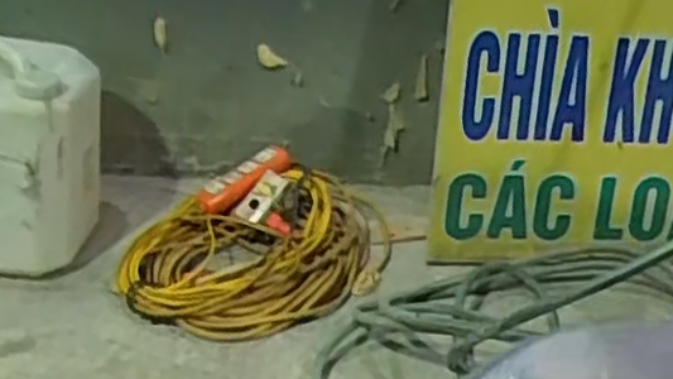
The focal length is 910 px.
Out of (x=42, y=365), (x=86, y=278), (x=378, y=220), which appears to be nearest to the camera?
(x=42, y=365)

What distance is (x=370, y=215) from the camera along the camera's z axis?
68.38 inches

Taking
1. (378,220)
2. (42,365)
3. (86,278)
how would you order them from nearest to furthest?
(42,365) < (86,278) < (378,220)

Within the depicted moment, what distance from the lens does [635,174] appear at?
163.8 cm

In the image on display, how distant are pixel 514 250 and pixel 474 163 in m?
0.188

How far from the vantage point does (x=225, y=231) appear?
1613mm

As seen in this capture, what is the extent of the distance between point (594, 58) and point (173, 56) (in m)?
0.749

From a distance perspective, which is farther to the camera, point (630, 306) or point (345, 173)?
point (345, 173)

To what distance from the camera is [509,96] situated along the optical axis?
1556 mm

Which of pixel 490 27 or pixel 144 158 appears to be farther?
pixel 144 158

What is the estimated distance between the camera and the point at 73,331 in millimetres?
1464

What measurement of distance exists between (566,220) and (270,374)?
0.614 metres

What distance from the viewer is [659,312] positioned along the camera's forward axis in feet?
5.245

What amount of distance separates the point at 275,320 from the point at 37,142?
470 millimetres

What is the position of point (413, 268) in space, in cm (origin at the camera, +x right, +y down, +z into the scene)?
(13.9, 14.2, 163.7)

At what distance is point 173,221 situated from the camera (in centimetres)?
162.7

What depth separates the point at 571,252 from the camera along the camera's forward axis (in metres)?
1.651

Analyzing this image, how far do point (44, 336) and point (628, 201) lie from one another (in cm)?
103.6

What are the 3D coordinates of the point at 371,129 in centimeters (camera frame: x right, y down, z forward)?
(7.0, -11.8, 178.1)

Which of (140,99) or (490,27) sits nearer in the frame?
(490,27)

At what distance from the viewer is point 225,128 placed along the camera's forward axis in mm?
1776

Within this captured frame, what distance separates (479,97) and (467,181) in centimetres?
15.3

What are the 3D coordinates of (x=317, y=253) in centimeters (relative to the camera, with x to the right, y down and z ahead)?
(-3.2, 10.9, 155.3)
